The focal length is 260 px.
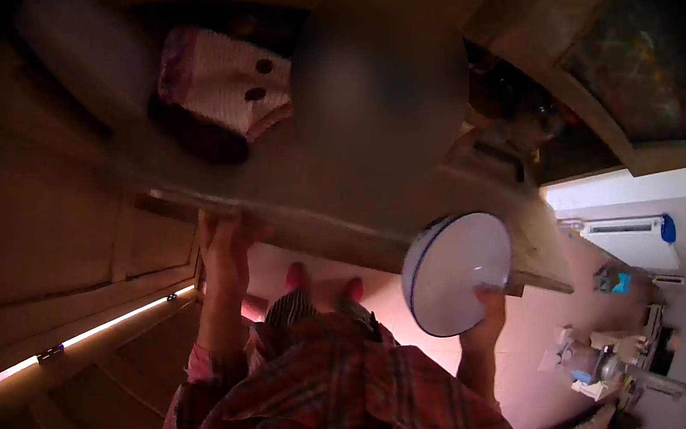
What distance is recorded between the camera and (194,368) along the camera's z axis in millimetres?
271

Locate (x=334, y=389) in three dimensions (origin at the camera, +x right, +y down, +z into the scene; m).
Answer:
(-0.010, 0.182, 0.231)

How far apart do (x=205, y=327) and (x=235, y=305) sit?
51 millimetres

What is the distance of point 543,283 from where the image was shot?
1.159ft

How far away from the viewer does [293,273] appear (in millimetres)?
1252

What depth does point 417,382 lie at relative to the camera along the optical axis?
9.92 inches

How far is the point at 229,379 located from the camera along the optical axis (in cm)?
28.4

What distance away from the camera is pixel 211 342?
0.904 feet

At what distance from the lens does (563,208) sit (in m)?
1.417

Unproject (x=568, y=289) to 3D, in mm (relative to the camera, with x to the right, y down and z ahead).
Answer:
(442, 136, 358)

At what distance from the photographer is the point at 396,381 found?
0.250 meters

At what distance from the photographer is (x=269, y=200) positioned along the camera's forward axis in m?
0.354

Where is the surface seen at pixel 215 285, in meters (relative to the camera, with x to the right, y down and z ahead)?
(-0.151, 0.081, 0.276)

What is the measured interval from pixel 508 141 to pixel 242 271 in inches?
24.03
